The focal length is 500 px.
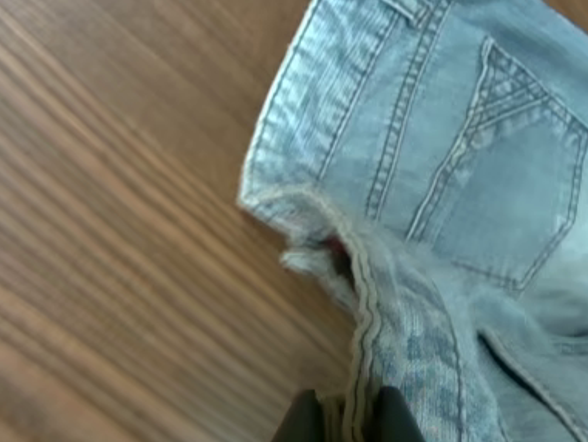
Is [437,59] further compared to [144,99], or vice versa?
[437,59]

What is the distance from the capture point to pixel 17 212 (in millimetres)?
216

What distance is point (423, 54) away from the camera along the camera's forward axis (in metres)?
0.257

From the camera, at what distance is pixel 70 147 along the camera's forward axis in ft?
0.713

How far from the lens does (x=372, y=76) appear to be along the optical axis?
0.252 m

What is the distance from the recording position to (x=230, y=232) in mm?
246

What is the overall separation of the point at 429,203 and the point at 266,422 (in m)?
0.150

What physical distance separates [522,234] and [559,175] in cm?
4.6

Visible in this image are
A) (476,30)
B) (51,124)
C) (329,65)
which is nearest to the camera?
(51,124)

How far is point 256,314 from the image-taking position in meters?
0.258

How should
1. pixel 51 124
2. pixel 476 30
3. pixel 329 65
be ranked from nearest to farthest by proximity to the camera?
pixel 51 124 < pixel 329 65 < pixel 476 30

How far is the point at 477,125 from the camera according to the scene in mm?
276

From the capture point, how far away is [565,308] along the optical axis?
32.5cm

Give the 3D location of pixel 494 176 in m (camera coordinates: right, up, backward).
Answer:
(0.120, 0.026, -0.288)

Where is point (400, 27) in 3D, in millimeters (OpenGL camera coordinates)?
(54, 98, -251)

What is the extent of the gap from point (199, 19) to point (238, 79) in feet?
0.095

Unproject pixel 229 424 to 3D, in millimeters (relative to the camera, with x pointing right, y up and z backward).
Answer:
(-33, -106, -264)

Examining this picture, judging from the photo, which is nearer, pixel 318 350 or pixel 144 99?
pixel 144 99

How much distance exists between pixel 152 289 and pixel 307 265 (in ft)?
0.244

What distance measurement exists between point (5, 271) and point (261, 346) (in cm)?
11.9

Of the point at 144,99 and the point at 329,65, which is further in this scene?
the point at 329,65

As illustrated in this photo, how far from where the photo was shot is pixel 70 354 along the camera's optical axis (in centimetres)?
23.2

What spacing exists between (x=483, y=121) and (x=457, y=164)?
30mm
